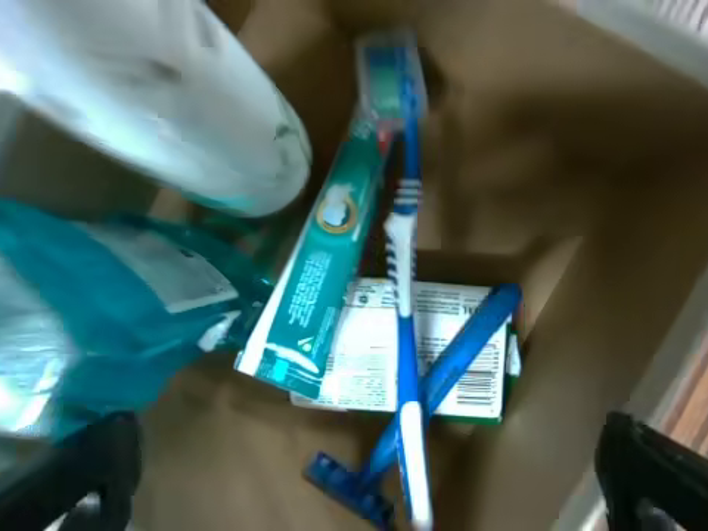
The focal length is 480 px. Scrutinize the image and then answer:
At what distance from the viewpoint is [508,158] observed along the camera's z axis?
208 millimetres

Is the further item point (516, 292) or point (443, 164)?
point (443, 164)

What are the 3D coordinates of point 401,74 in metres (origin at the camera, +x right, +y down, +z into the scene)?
(0.019, -0.074, 0.186)

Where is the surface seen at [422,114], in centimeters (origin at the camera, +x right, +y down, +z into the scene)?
(2.8, -6.1, 19.4)

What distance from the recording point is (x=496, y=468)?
6.96 inches

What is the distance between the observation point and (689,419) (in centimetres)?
20.8

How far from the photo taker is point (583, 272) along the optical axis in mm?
196

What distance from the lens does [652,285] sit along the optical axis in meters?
0.137

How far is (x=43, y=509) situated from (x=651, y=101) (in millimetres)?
173

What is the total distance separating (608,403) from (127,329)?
0.124 metres

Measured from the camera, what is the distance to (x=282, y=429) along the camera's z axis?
0.725ft

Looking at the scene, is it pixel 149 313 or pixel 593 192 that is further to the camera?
pixel 593 192

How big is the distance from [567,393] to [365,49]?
15.1 centimetres

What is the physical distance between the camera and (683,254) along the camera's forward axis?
13.0cm

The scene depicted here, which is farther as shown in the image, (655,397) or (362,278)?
(362,278)

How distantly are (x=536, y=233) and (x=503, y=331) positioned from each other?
0.169ft

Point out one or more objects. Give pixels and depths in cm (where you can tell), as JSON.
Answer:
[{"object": "white tube", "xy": [158, 102]}, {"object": "clear teal pack", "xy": [18, 332]}, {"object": "blue razor", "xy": [466, 362], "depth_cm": 18.2}, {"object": "teal toothpaste tube", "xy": [326, 258], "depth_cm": 18.1}]

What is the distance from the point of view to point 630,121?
154mm
